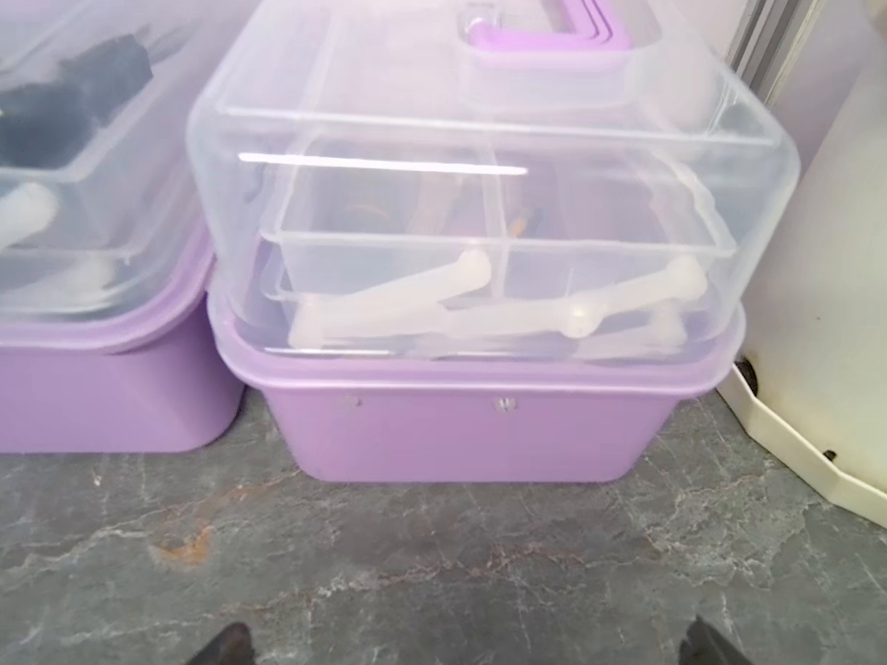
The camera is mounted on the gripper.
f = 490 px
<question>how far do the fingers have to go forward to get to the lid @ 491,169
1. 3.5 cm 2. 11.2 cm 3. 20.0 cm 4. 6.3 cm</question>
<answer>4</answer>
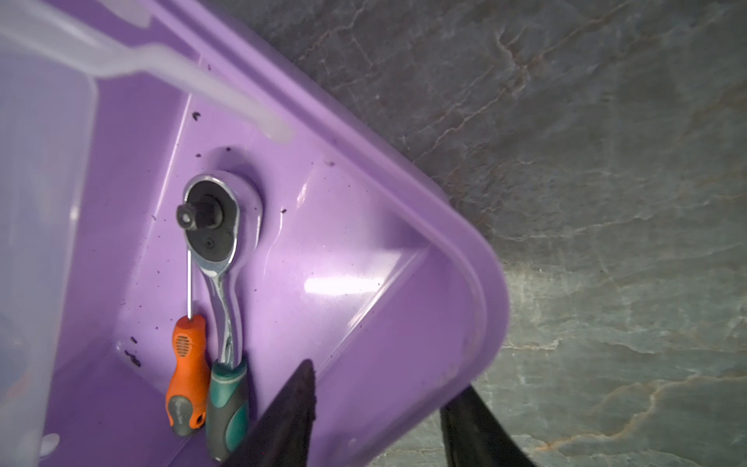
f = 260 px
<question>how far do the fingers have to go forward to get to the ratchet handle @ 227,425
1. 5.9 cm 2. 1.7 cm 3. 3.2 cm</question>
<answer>3</answer>
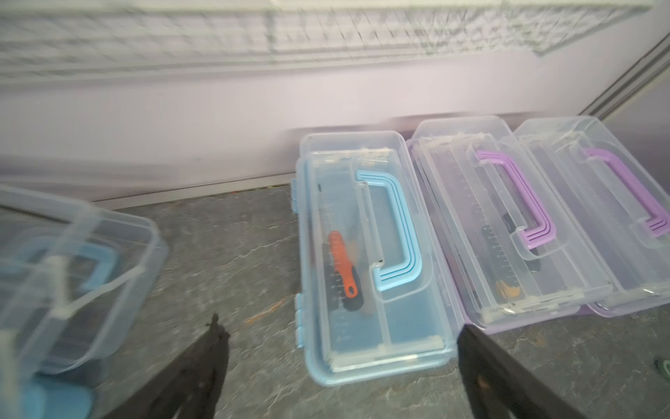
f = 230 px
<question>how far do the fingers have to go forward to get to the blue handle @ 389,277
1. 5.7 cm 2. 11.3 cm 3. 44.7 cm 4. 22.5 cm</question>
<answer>2</answer>
